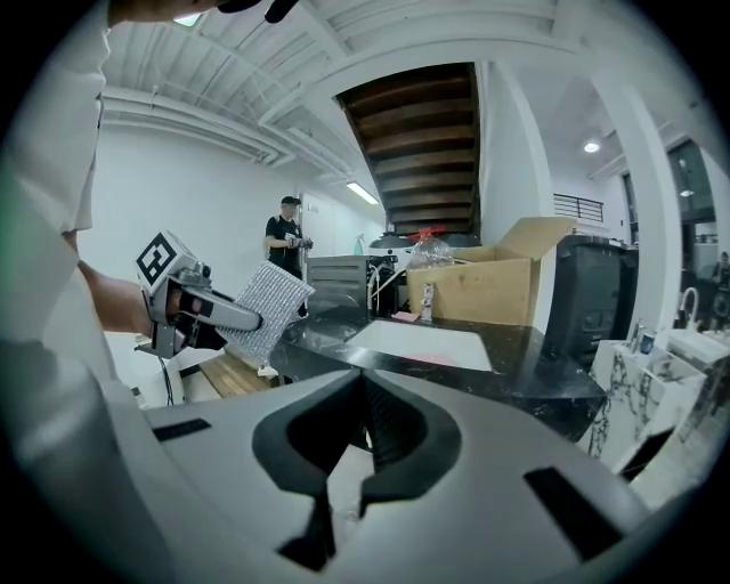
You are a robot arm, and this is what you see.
**Who's farther from the camera here, the plate at column 439, row 359 or the spot at pixel column 266, row 343?**
Probably the plate at column 439, row 359.

**Which is the far one, the scrubber at column 265, row 309 or the spot at pixel column 386, row 191?**
The spot at pixel column 386, row 191, I'd say.

**Compute the depth of the spot at pixel column 362, row 145 in camera coordinates.**
About 161.9 cm.

**The plate at column 439, row 359 from the scrubber at column 265, row 309, distance?**
The distance is about 42.7 cm.

